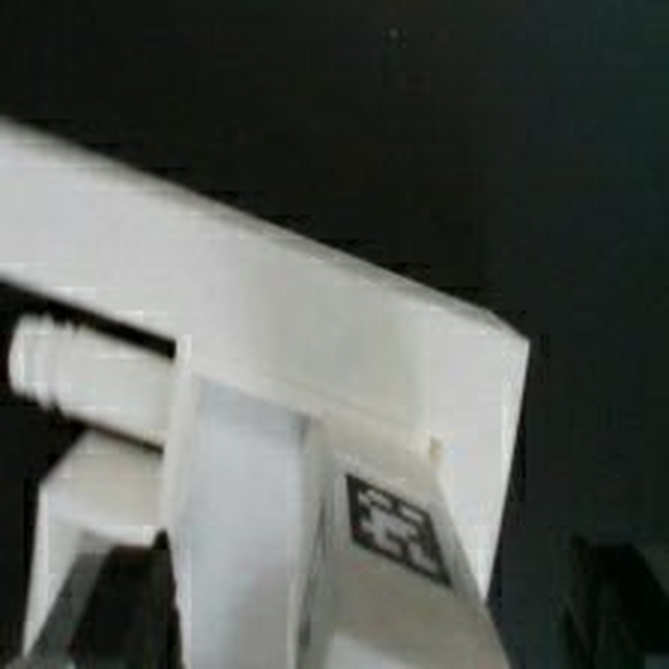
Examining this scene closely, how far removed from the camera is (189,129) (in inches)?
5.70

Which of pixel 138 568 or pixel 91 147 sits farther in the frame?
pixel 91 147

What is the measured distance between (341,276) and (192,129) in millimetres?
57

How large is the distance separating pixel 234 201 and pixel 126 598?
88 mm

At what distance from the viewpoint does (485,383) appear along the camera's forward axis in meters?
0.13

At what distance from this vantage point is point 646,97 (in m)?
0.15

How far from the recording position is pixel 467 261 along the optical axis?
0.16 metres

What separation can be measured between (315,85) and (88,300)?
0.07 m

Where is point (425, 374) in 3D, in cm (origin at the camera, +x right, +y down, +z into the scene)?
(2.4, 0.7, 12.9)

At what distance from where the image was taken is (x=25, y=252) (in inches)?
4.74

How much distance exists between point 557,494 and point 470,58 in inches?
3.54

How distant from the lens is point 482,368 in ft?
0.43

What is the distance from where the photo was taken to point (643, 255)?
0.16 meters

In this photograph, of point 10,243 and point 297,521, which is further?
point 297,521

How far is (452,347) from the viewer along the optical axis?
12.9 cm

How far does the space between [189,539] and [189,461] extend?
1.9 centimetres

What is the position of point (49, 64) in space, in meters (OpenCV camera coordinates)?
(-0.086, -0.044, 0.140)

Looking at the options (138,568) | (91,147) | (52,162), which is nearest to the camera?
(138,568)

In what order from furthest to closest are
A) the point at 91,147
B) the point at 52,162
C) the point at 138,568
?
the point at 91,147 > the point at 52,162 > the point at 138,568

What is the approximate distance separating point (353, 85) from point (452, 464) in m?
0.07

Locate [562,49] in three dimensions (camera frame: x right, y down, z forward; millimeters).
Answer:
(71, -50, 151)

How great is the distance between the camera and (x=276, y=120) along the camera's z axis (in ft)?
0.48

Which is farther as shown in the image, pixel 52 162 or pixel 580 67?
pixel 580 67
